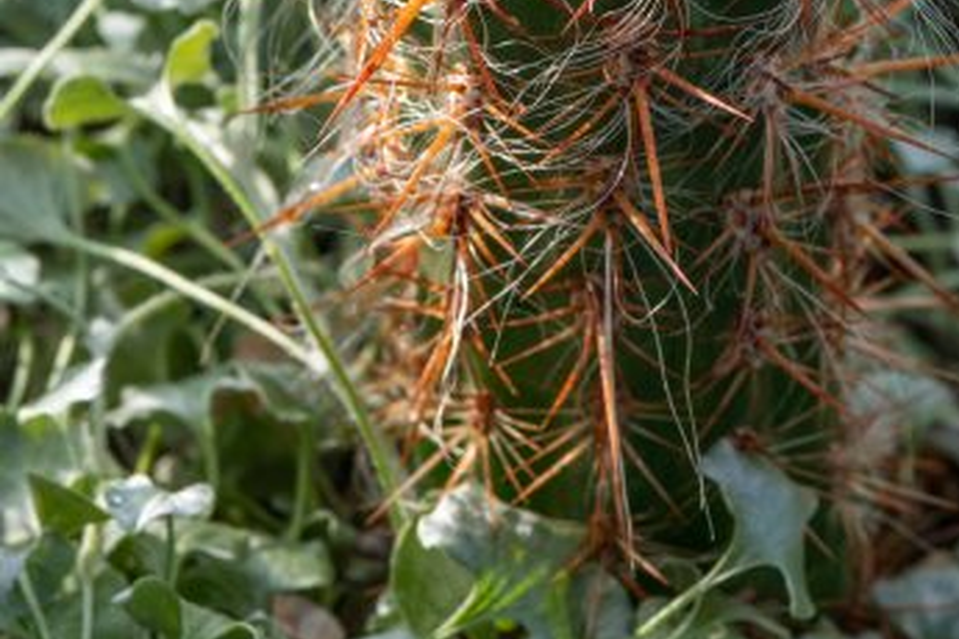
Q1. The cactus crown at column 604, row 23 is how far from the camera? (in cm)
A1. Its depth is about 40.8 centimeters.

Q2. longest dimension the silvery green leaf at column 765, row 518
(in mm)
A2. It's 26 millimeters long.

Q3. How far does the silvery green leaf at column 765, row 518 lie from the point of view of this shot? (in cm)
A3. Estimated at 43.3 centimeters.

